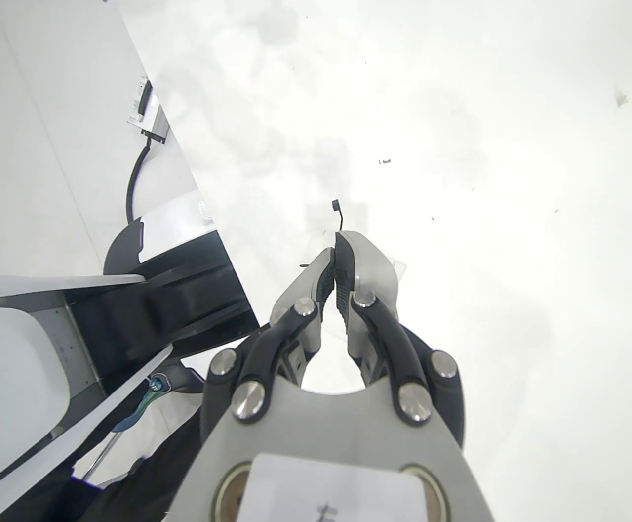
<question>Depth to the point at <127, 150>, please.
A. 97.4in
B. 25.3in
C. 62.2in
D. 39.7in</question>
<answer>D</answer>
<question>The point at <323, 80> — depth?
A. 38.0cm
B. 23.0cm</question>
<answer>B</answer>
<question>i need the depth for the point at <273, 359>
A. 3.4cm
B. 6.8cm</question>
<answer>B</answer>
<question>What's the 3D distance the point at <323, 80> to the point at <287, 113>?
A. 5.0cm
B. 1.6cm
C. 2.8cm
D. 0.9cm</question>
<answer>A</answer>
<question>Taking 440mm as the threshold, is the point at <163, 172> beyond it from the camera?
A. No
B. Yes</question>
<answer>B</answer>
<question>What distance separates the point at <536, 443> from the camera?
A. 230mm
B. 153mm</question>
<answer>A</answer>
